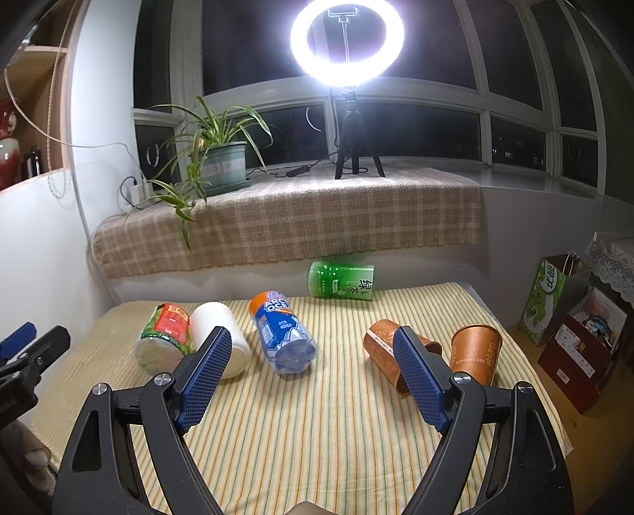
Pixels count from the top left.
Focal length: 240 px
Between the spot at (x=331, y=415) and the spot at (x=344, y=153), the one lying at greater depth is the spot at (x=344, y=153).
For the spot at (x=204, y=168) versus the spot at (x=473, y=208), the deeper object is the spot at (x=204, y=168).
From where the picture was taken, the spot at (x=461, y=242) is about 44.4 cm away.
